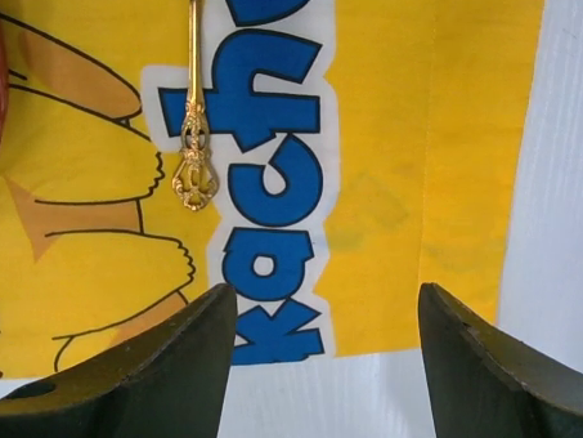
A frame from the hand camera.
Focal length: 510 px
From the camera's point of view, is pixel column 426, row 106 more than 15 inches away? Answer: No
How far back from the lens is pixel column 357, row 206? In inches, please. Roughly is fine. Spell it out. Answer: Ten inches
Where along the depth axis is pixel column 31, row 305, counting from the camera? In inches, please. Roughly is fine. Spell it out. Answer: Eleven inches
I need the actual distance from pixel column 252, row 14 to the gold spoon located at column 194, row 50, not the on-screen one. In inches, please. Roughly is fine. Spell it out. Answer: One inch
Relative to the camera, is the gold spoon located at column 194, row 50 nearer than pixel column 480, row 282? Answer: Yes
